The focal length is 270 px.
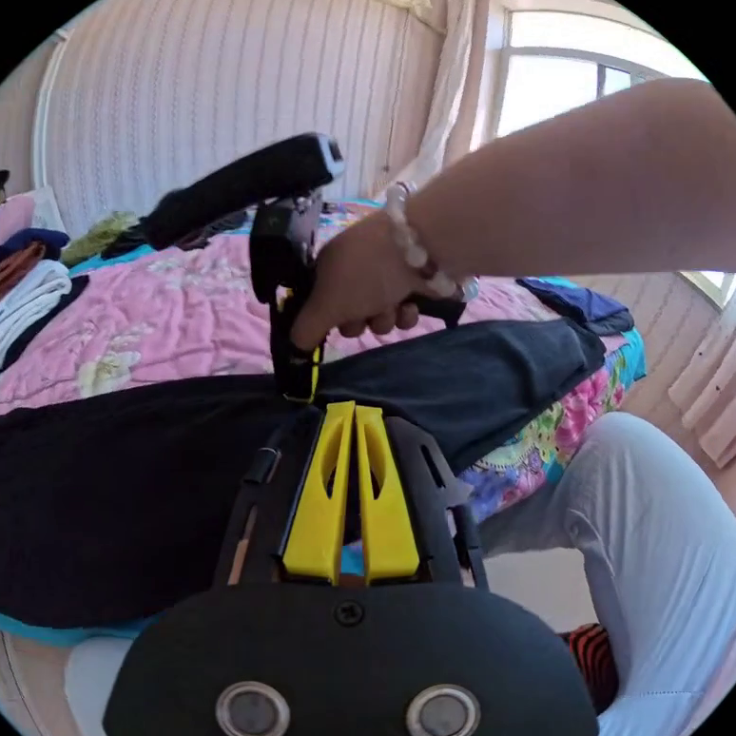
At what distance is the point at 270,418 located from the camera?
23.8 cm

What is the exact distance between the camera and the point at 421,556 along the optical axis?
5.8 cm

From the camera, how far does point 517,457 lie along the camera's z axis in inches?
13.82

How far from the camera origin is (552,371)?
40.6 cm

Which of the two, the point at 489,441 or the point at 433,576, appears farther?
the point at 489,441

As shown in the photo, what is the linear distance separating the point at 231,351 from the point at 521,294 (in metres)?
0.77

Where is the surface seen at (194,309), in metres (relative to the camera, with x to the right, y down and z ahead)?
(-0.330, -0.121, 0.449)

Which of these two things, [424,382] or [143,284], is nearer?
[424,382]

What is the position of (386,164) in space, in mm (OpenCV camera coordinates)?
(190, -1979, 2209)

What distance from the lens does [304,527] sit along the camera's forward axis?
64 mm

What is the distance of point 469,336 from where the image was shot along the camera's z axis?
427 millimetres

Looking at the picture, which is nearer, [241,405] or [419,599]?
[419,599]

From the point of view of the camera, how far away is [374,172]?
223.5 centimetres

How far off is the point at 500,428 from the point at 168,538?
0.38 m

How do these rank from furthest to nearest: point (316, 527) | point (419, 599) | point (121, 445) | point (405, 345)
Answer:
point (405, 345) > point (121, 445) > point (316, 527) > point (419, 599)

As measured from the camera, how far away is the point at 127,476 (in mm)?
166

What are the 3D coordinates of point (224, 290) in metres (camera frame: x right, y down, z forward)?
(-0.308, -0.177, 0.529)

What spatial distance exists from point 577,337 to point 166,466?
77.3 centimetres

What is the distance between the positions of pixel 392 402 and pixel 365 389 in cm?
3.7

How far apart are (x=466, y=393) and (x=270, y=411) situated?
24.6cm

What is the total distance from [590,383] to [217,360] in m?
0.70

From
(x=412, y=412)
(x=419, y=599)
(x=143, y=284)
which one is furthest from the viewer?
(x=143, y=284)

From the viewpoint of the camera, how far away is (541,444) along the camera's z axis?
393mm
